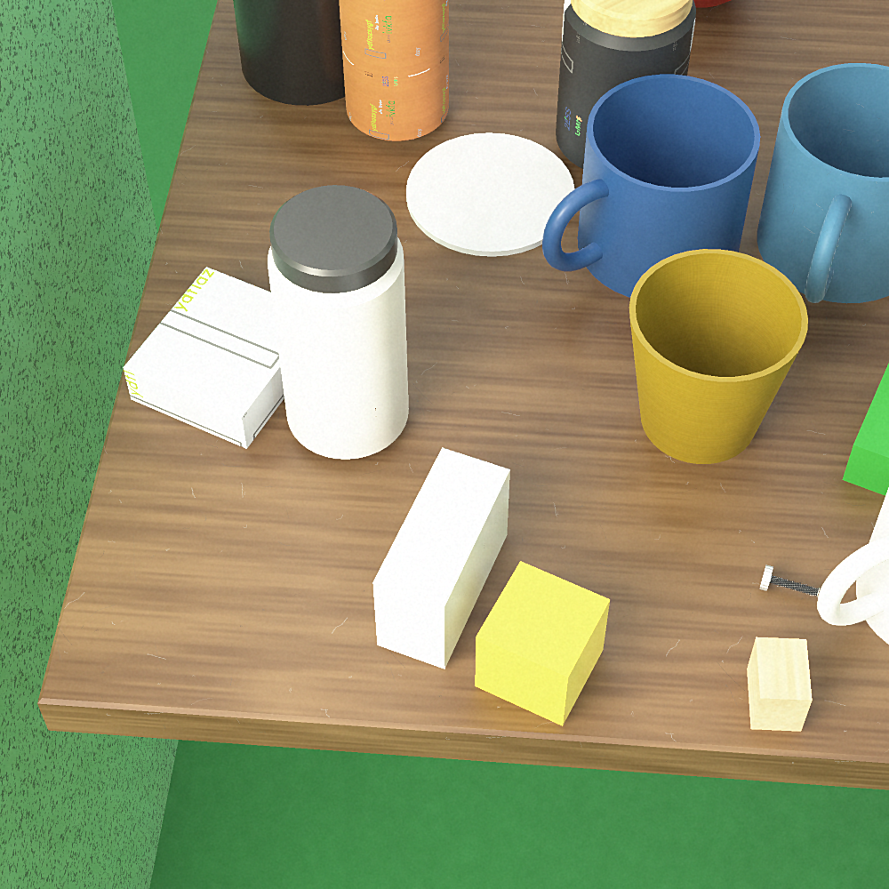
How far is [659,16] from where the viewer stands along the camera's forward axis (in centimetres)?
87.1

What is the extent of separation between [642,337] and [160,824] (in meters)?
0.932

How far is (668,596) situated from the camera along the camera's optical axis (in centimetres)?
79.1

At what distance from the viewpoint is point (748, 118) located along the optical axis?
0.874 m

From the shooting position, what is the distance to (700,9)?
1.056 m

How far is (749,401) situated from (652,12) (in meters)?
0.225

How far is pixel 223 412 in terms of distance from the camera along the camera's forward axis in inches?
32.64

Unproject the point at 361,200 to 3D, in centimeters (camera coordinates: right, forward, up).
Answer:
(-3.8, 75.7, 11.1)

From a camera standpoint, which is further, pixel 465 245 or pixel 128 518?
pixel 465 245

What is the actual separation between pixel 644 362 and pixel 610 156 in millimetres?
178

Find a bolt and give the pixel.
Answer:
(785, 583)

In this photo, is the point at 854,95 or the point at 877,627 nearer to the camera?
the point at 877,627

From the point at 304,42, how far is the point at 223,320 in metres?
0.201

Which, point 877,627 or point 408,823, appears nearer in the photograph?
point 877,627

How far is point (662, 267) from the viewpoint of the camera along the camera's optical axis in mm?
812

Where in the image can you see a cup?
(711, 337)

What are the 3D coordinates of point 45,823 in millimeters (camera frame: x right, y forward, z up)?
(-278, 1159, -264)

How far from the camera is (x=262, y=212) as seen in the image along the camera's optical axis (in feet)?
3.108

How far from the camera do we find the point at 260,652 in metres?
0.773
